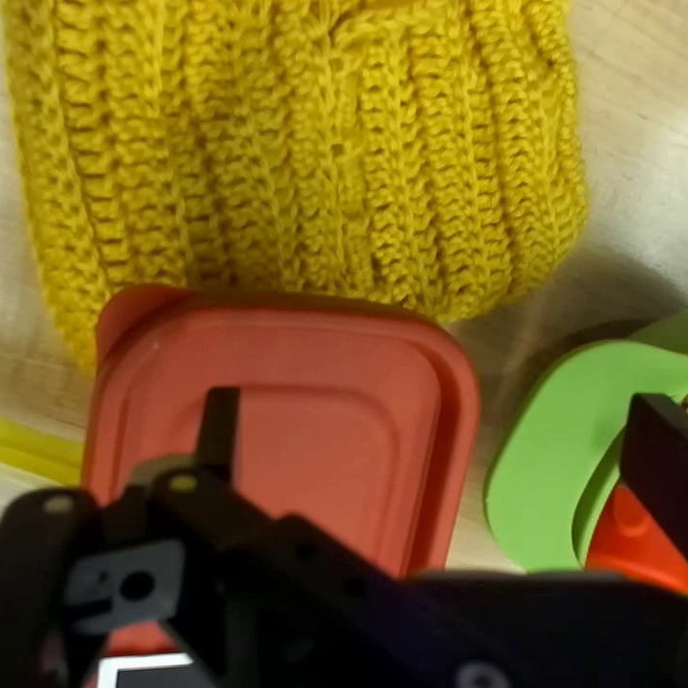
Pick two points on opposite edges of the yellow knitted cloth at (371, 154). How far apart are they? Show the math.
Real span ≈ 19.8 cm
Edge pixels: (21, 188), (578, 135)
Apparent span = sqrt((578 - 21)^2 + (188 - 135)^2) = 560 px
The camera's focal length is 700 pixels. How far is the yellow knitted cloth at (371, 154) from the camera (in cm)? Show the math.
Depth = focal length * real span / apparent span = 700 * 19.8 / 560 = 24.8 cm
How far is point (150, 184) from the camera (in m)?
0.210
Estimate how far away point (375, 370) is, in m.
0.207
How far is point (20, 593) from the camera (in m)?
0.089
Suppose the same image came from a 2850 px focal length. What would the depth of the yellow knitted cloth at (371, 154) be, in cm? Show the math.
Depth = focal length * real span / apparent span = 2850 * 19.8 / 560 = 100.8 cm
